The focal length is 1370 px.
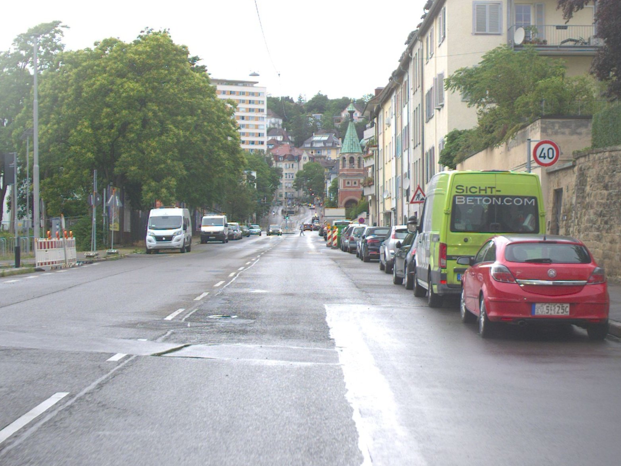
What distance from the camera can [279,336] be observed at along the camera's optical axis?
17902mm

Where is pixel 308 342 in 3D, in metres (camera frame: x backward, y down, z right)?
(-17.10, 1.37, -0.03)

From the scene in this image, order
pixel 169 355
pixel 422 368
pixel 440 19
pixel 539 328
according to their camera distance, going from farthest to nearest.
pixel 440 19 > pixel 539 328 > pixel 169 355 > pixel 422 368

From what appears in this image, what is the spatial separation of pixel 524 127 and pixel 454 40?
27.7 metres

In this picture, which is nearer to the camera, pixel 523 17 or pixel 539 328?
pixel 539 328

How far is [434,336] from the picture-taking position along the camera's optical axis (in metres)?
18.3

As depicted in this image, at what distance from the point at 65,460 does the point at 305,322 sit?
1160 centimetres

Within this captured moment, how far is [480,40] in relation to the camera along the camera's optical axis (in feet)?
223

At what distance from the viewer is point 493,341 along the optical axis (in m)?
18.0

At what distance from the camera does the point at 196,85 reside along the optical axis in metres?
79.6

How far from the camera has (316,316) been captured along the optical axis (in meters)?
21.8

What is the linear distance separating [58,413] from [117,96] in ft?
221

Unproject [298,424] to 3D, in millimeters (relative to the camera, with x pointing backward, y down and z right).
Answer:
(-10170, 1415, -84)

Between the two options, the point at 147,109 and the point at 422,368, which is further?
the point at 147,109

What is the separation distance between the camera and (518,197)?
77.6 feet

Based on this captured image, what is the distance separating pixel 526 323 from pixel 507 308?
14.7 inches

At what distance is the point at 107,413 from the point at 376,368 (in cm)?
401

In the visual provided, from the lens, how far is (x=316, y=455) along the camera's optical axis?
29.1ft

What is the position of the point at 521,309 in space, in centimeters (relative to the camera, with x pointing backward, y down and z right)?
(-1781, 99, 276)

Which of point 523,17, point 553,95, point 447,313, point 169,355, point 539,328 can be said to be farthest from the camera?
point 523,17

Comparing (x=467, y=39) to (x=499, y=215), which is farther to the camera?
(x=467, y=39)

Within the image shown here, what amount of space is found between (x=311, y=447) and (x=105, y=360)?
246 inches

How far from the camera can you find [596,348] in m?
17.6
